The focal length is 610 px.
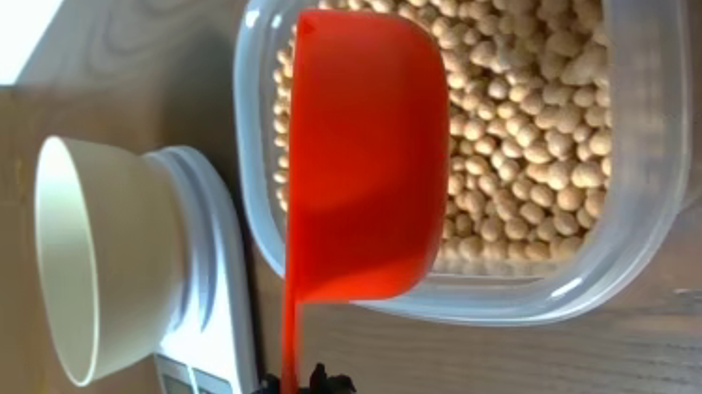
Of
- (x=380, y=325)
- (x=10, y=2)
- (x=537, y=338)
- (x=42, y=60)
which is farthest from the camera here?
(x=42, y=60)

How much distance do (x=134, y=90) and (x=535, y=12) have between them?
1.508 feet

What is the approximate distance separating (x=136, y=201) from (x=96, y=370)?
0.10 meters

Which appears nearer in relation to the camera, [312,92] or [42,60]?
[312,92]

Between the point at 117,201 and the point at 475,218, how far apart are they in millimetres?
239

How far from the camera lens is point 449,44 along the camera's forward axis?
0.605ft

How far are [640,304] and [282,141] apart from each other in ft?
0.45

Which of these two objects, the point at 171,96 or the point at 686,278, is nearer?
the point at 686,278

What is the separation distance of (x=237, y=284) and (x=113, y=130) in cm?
30.4

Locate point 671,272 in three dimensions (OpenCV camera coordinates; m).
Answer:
(0.095, 0.023, 0.193)

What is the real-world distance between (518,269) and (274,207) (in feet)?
0.35

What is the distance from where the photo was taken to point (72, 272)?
1.503 ft

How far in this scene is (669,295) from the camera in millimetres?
194

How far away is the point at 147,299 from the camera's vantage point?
353 millimetres

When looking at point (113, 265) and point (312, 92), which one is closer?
point (312, 92)

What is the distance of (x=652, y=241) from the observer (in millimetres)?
128

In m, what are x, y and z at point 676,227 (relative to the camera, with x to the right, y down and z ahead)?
(0.096, 0.009, 0.191)

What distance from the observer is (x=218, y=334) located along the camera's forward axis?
390 millimetres

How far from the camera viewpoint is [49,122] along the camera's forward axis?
843 mm

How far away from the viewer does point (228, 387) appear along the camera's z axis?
391 mm

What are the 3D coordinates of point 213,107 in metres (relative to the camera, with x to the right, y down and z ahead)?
(-0.098, -0.063, 0.424)

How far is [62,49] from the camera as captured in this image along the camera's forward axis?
2.456ft

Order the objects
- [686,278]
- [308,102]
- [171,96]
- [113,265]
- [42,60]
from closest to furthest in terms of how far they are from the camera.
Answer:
[308,102] < [686,278] < [113,265] < [171,96] < [42,60]
